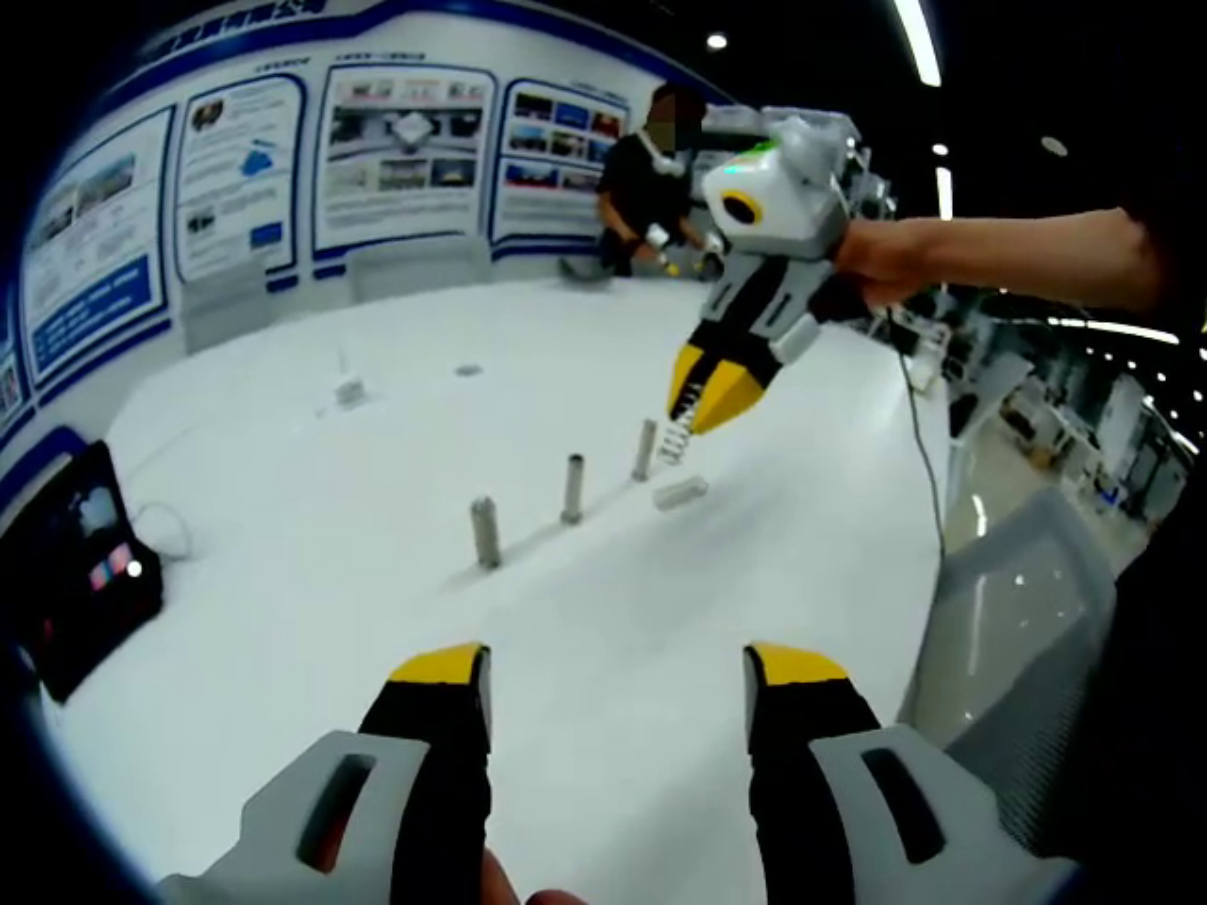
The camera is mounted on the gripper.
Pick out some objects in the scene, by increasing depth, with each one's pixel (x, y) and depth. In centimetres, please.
1. metal cylinder: [485, 519], 23.3 cm
2. metal cylinder: [572, 513], 30.1 cm
3. metal cylinder: [668, 498], 33.8 cm
4. metal cylinder: [642, 468], 35.9 cm
5. gray chair: [419, 264], 88.9 cm
6. wall poster: [555, 142], 183.1 cm

